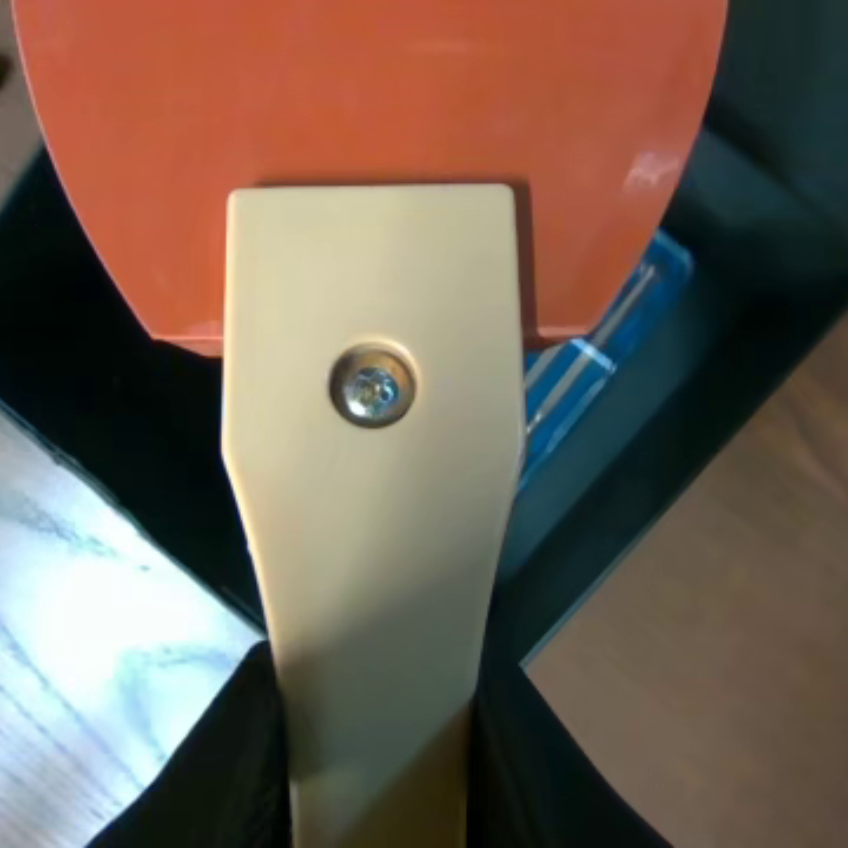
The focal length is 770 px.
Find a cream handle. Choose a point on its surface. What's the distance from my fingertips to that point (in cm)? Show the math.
Where the fingertips would meet: at (368, 701), depth ≈ 9.5 cm
Cream handle: at (373, 267), depth ≈ 7.7 cm
Forward = object depth - fingertip depth = 7.7 - 9.5 = -1.8 cm
Right of the fingertips ≈ 0.1 cm
Down from the fingertips ≈ -5.0 cm
Straight-line distance = √(forward² + right² + down²) = √((-1.8)² + 0.1² + (-5.0)²) = 5.3 cm
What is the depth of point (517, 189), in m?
0.079
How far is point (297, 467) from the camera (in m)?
0.076
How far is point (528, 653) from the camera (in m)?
0.209
